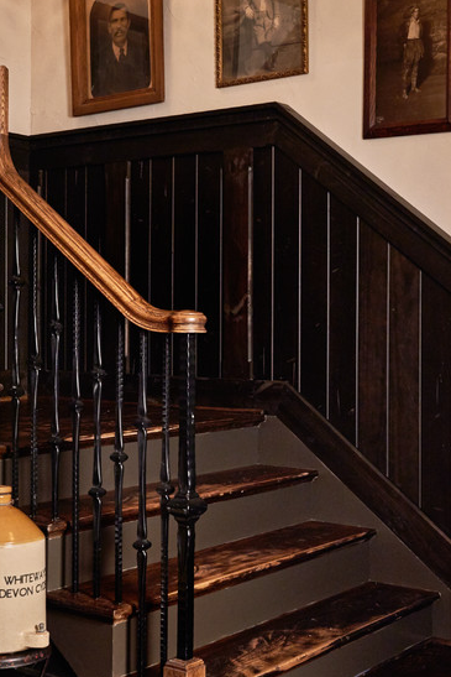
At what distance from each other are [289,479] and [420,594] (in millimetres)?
624

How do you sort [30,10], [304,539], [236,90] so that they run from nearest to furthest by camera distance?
1. [304,539]
2. [236,90]
3. [30,10]

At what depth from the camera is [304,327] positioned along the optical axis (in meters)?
3.96

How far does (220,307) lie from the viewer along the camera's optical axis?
13.9ft

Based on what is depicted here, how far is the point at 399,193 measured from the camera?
3743 millimetres

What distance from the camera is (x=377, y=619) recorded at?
3.25m

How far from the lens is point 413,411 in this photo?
363 centimetres

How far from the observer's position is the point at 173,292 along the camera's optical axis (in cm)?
445

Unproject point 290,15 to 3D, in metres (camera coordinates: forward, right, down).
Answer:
(4.03, 0.28, -1.40)

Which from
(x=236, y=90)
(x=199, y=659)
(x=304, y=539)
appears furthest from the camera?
(x=236, y=90)

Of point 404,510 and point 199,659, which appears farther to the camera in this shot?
point 404,510

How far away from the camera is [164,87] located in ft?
14.8

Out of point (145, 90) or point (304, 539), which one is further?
point (145, 90)

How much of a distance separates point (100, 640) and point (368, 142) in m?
2.14

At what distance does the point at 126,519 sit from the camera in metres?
3.05

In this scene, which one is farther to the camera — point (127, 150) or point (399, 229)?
point (127, 150)

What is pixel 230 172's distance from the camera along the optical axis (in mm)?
4195

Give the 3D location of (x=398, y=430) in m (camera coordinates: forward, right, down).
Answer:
(3.67, 0.66, 0.35)

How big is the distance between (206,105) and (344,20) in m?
0.81

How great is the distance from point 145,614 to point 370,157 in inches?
79.0

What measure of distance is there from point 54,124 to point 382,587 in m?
2.87

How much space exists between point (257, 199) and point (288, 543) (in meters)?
1.51

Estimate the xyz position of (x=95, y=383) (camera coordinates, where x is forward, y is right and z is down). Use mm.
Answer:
(2951, -390, 131)
